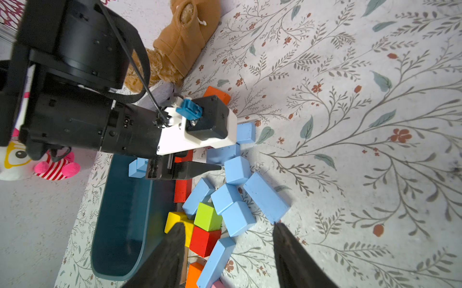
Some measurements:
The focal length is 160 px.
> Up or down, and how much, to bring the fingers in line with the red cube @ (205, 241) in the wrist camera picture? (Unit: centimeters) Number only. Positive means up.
-12.7
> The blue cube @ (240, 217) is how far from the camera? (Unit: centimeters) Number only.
20.6
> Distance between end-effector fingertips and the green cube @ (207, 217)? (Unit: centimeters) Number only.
15.0
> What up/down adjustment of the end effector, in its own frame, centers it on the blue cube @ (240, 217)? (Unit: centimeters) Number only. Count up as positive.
-8.6
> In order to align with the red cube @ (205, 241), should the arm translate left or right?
left
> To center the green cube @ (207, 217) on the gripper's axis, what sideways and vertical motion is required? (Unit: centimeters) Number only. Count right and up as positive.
[-3.3, -10.8]
